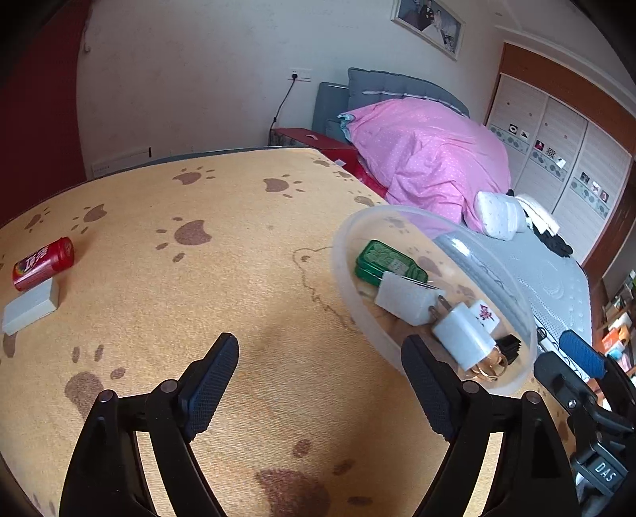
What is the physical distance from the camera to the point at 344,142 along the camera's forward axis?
53.63 inches

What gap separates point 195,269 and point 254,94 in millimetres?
1487

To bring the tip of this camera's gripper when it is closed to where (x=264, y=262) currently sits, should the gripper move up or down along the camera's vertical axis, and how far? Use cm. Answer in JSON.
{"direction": "up", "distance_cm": 4.2}

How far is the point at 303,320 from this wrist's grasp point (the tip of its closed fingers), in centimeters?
4.9

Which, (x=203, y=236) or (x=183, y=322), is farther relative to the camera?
(x=203, y=236)

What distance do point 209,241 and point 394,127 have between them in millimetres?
1261

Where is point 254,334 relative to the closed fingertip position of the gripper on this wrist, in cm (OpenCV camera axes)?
(-4.4, 0.9, 3.1)

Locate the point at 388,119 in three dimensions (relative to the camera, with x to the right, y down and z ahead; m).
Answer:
(0.413, -0.891, 1.214)

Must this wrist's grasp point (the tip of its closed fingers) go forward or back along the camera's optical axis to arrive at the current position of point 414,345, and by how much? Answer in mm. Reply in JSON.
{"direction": "back", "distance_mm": 34}

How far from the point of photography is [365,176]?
1.33 m

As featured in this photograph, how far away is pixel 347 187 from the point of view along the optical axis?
35.5cm

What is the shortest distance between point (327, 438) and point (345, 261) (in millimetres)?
123

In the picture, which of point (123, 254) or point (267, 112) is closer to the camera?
point (123, 254)

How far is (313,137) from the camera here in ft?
4.21

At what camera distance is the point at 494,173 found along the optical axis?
118.7 cm

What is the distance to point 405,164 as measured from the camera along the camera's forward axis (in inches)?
41.89

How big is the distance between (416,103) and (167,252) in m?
1.69

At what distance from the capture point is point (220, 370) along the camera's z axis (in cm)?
8.8

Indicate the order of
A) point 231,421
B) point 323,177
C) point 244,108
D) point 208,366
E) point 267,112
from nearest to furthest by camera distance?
point 208,366, point 231,421, point 323,177, point 244,108, point 267,112

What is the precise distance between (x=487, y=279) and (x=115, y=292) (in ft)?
1.27

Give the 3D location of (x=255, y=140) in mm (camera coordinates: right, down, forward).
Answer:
(-408, -838, 1395)

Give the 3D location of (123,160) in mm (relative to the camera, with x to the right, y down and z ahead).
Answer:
(-1144, -643, 988)

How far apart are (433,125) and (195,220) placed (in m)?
1.34

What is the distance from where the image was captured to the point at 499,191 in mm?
1228

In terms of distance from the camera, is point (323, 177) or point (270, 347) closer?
point (270, 347)

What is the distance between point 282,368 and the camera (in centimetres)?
14.8

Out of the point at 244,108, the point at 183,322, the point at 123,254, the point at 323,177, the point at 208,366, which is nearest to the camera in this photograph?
the point at 208,366
